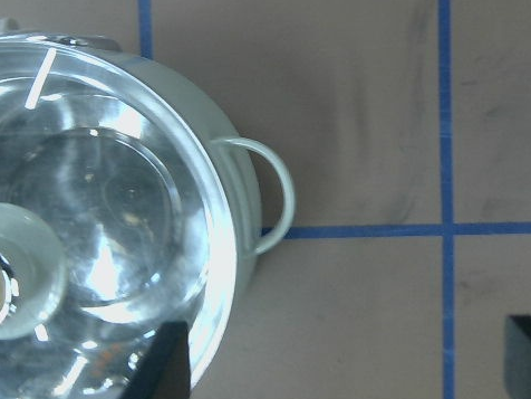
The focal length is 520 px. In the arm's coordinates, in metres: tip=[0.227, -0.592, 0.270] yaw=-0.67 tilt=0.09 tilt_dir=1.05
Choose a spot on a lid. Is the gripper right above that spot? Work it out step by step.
Lid: pixel (89, 230)
Going straight down, the gripper lands at: (324, 208)
Error right in the image ≈ -0.177 m
Error up in the image ≈ -0.007 m
Image right, in the arm's axes = (cos(yaw), sin(yaw)) = (cos(-0.67), sin(-0.67)) = (0.784, -0.621)
Image up, in the arm's axes = (-sin(yaw), cos(yaw)) = (0.621, 0.784)
Move = error right × image right + error up × image up = -0.177 × (0.784, -0.621) + (-0.007) × (0.621, 0.784) = (-0.143, 0.104) m
Goal = tip + move = (0.227, -0.592) + (-0.143, 0.104) = (0.084, -0.488) m
Distance to move = √((-0.143)² + 0.104²) = 0.177 m
Lined up (within 0.02 m)? 0.177 ≥ 0.02, so no
